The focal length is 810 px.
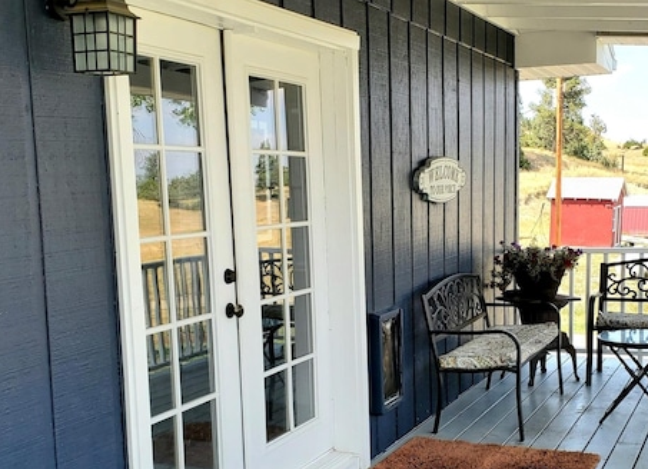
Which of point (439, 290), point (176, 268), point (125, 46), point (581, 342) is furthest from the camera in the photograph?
point (581, 342)

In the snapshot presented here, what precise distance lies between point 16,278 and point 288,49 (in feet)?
5.94

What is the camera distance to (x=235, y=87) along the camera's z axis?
3203 mm

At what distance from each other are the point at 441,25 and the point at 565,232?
429 inches

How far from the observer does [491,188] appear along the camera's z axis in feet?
19.3

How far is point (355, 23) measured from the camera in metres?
3.89

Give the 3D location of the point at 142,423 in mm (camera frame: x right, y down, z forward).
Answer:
(-574, 600, 2580)

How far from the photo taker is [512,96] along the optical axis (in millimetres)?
6306

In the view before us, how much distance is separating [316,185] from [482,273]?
2301 millimetres

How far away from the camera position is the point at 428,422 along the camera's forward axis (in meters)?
4.71

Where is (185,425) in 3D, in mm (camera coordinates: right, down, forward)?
(-501, 692, 2939)

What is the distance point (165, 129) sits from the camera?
2842 mm

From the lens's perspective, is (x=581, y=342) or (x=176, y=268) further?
(x=581, y=342)

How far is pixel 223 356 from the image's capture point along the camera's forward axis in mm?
3123

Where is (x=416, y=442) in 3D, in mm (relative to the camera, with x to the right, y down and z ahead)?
(503, 1126, 4313)

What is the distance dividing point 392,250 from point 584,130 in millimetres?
14051

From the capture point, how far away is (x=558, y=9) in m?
5.33

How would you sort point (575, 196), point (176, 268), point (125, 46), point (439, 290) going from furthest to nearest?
1. point (575, 196)
2. point (439, 290)
3. point (176, 268)
4. point (125, 46)

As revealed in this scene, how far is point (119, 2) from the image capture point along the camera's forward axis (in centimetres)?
217

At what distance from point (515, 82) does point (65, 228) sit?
189 inches

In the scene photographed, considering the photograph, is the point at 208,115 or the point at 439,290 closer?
the point at 208,115

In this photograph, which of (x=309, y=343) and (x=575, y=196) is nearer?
(x=309, y=343)

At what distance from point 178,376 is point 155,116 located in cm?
91
